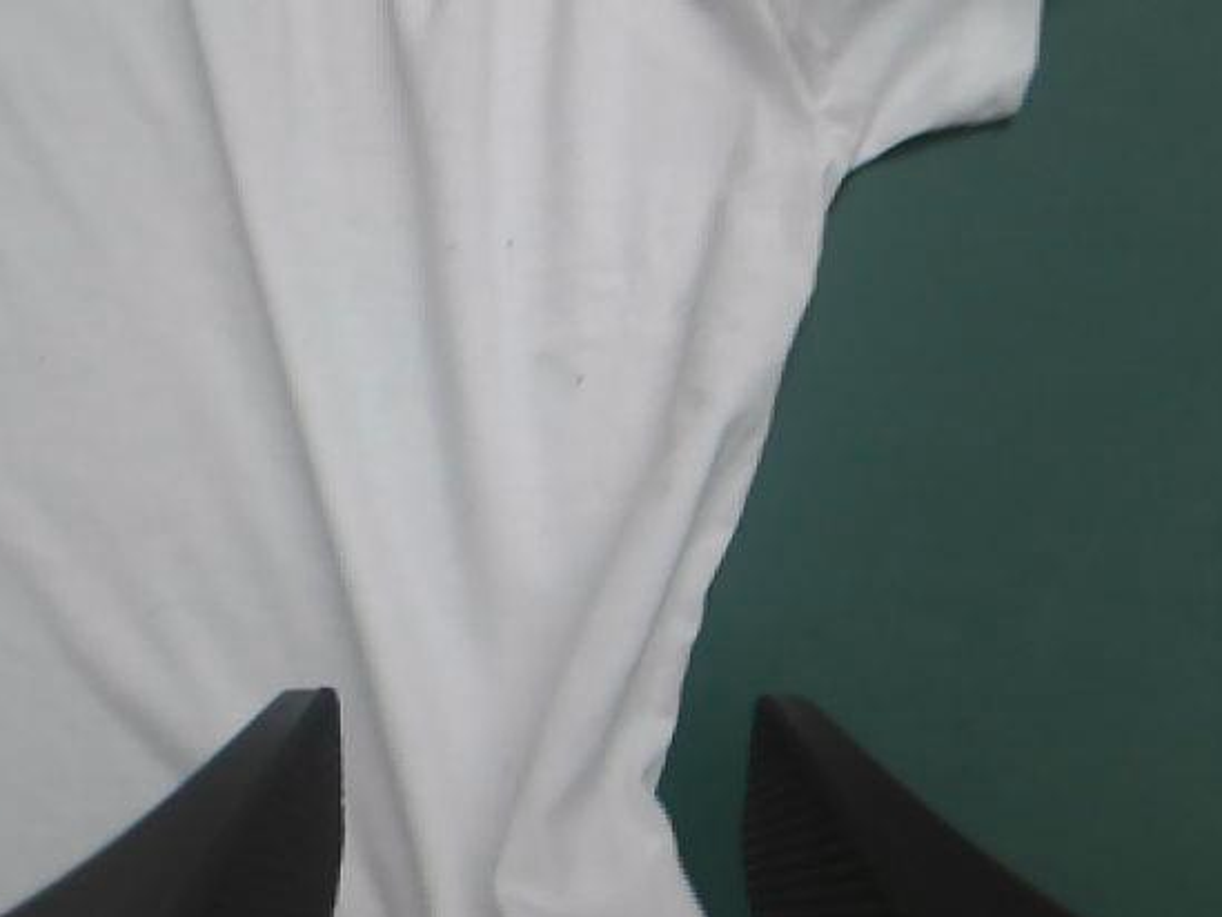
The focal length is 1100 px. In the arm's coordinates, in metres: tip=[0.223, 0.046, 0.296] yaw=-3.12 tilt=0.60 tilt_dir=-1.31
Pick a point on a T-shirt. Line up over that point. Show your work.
T-shirt: pixel (268, 446)
Spot straight below the gripper: (640, 745)
Offset right in the picture ≈ -0.120 m
Offset up in the picture ≈ 0.092 m
Picture right, in the arm's axes = (cos(yaw), sin(yaw)) = (cos(-3.12), sin(-3.12)) = (-1.000, -0.022)
Picture up, in the arm's axes = (-sin(yaw), cos(yaw)) = (0.022, -1.000)
Move = offset right × picture right + offset up × picture up = -0.120 × (-1.000, -0.022) + 0.092 × (0.022, -1.000) = (0.122, -0.089) m
Target = tip + move = (0.223, 0.046) + (0.122, -0.089) = (0.345, -0.043) m
Length of the move = √(0.122² + (-0.089)²) = 0.151 m
Already lined up (within 0.02 m)? 0.151 ≥ 0.02, so no
